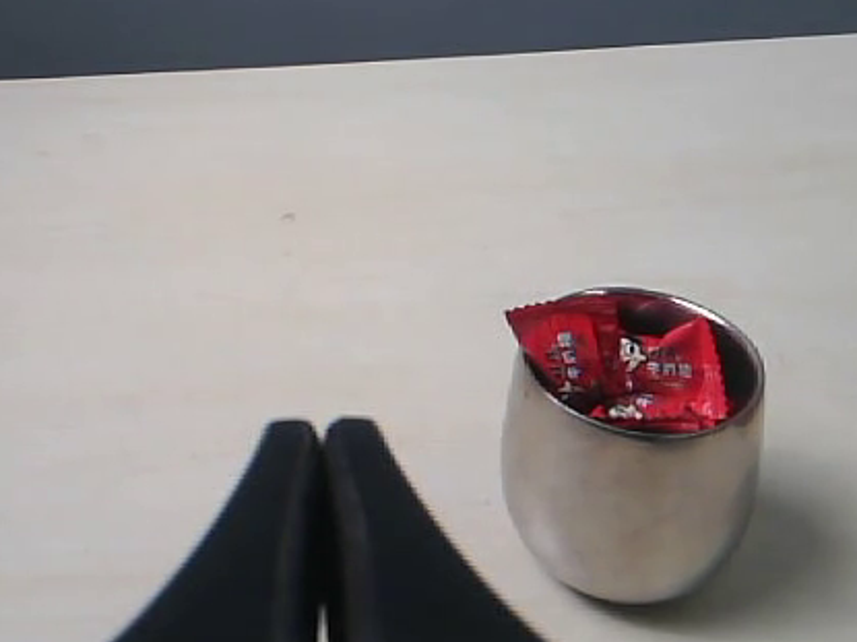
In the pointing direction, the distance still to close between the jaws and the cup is 150 millimetres.
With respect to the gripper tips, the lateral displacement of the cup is 91 millimetres right.
